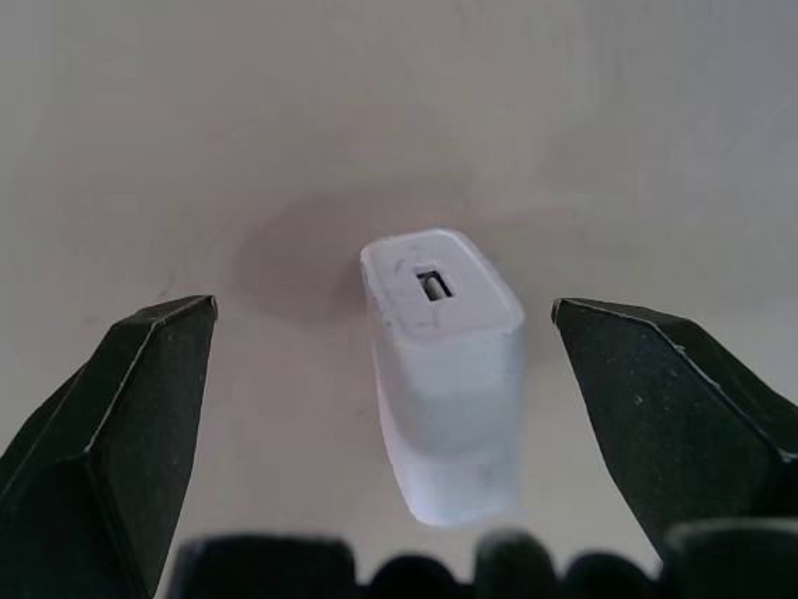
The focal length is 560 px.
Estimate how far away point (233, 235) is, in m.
0.117
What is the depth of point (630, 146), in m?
0.123
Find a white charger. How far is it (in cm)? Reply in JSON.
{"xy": [443, 314], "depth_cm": 8.8}
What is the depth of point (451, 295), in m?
0.093
